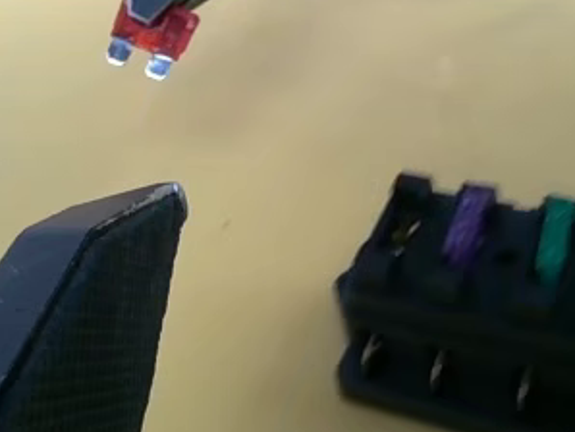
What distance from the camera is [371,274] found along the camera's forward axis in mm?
168

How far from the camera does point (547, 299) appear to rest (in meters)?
0.146

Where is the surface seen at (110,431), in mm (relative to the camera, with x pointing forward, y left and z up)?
(80, 17, -21)

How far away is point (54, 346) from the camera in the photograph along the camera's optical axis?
0.069 meters

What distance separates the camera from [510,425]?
0.515ft

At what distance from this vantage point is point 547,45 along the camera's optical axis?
0.822 ft

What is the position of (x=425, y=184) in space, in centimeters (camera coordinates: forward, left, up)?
(17.6, -3.2, 0.7)

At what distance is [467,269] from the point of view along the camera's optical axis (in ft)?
0.522

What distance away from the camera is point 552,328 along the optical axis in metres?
0.147

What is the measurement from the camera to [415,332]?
0.547ft

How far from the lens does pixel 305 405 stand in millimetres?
176

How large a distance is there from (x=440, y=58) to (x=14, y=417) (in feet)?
0.718

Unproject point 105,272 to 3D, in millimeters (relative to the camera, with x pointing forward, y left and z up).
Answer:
(79, 18, -5)

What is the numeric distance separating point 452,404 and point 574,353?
0.097 ft
